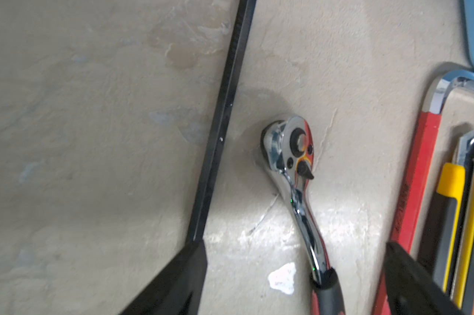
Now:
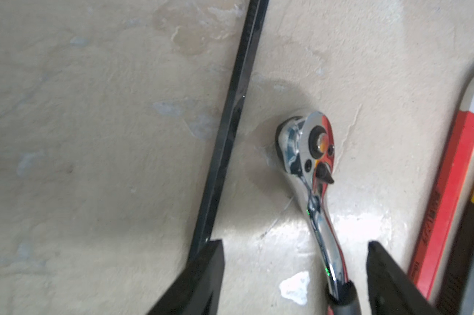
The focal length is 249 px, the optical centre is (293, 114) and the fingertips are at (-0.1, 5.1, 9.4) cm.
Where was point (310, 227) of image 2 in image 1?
[295, 221]
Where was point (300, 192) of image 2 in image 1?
[284, 189]
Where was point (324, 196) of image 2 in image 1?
[305, 191]
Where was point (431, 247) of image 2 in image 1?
[403, 234]
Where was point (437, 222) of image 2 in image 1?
[406, 211]
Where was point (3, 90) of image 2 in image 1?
[7, 104]
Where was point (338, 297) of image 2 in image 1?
[321, 283]
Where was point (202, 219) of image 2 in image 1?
[195, 217]
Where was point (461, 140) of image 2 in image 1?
[424, 137]
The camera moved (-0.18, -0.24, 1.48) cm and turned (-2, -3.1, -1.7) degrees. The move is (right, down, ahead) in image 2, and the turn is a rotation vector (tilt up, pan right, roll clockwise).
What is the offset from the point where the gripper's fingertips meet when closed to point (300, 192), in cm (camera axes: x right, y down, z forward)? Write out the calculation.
Match in image 1: (284, 189)
Lens distortion: small
With the camera's turn undone = (284, 189) rotated by (2, 3.1, 1.7) degrees = (295, 179)
Shift in y = 179 - 192 = -13 px
Pixels from centre = 179 - 114 = 65 px
Depth = (focal length · move down - pixels from centre · move ahead) / shift = (249 · (-0.24) - 65 · 1.48) / (-13) = (-59.76 - 96.2) / (-13) = -155.96 / (-13) = 12.0 cm
Right of the camera ≈ 0.4 cm
Down from the camera ≈ 3.6 cm
From the fingertips = (right, down, depth) - fingertips = (0.4, 3.6, 12.0) - (-0.1, 5.1, 9.4) = (0.5, -1.5, 2.6) cm
Between the fingers? no
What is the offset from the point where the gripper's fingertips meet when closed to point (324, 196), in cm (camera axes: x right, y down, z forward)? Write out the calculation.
Match in image 1: (305, 191)
Lens distortion: small
With the camera's turn undone = (305, 191) rotated by (2, 3.1, 1.7) degrees = (316, 182)
Shift in y = 182 - 196 = -14 px
Pixels from centre = 182 - 114 = 68 px
Depth = (focal length · move down - pixels from centre · move ahead) / shift = (249 · (-0.24) - 68 · 1.48) / (-14) = (-59.76 - 100.64) / (-14) = -160.4 / (-14) = 11.5 cm
Right of the camera ≈ 1.4 cm
Down from the camera ≈ 3.6 cm
From the fingertips = (right, down, depth) - fingertips = (1.4, 3.6, 11.5) - (-0.1, 5.1, 9.4) = (1.5, -1.5, 2.1) cm
Between the fingers? no
